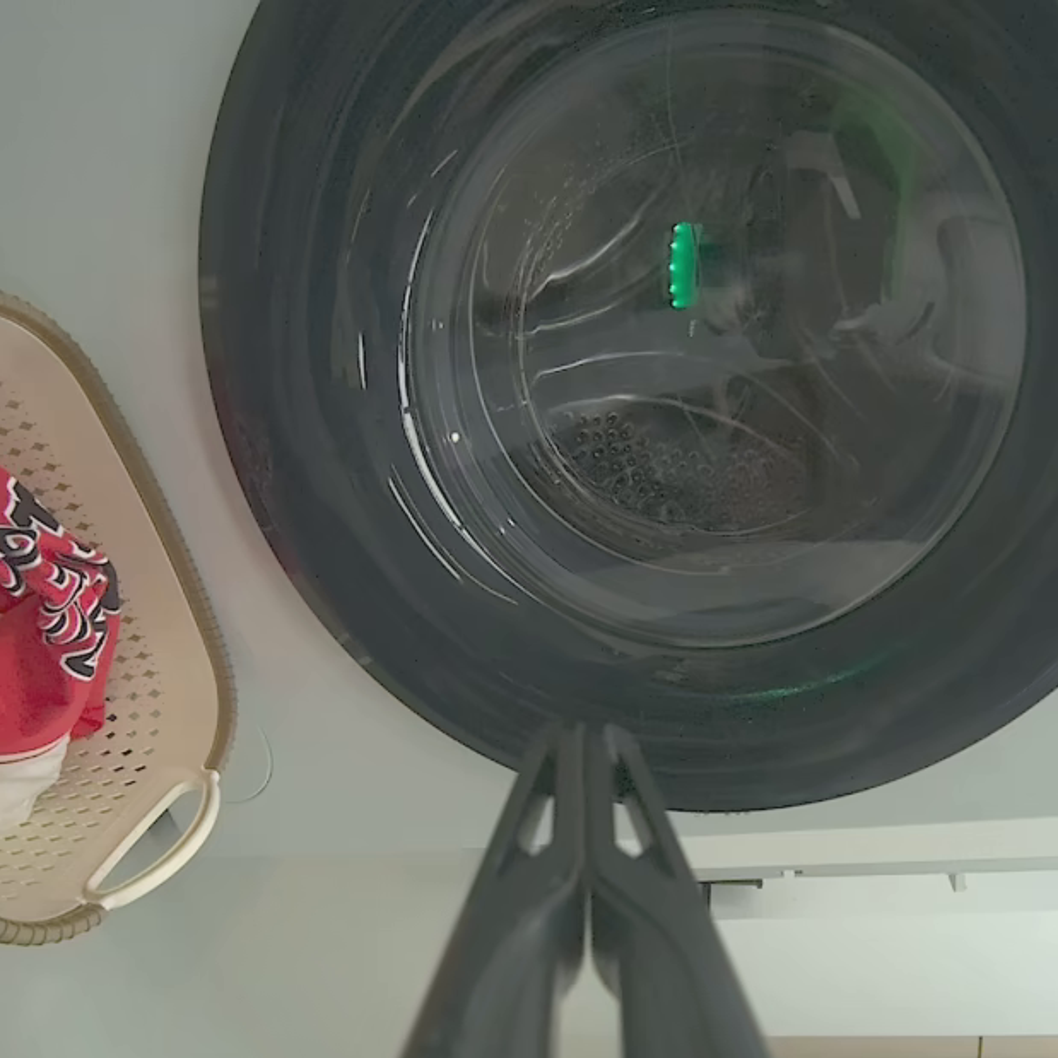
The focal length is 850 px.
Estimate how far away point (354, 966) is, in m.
0.88
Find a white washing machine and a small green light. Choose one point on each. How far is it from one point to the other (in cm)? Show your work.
White washing machine: pixel (799, 387), depth ≈ 42.8 cm
Small green light: pixel (684, 228), depth ≈ 41.4 cm
Offset in the image plane ≈ 9.6 cm
Depth offset = 42.8 - 41.4 = 1.4 cm
Straight-line distance = √(offset in the image plane² + depth offset²) = √(9.6² + 1.4²) = 9.7 cm
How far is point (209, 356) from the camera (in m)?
0.40
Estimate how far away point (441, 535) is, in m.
0.44
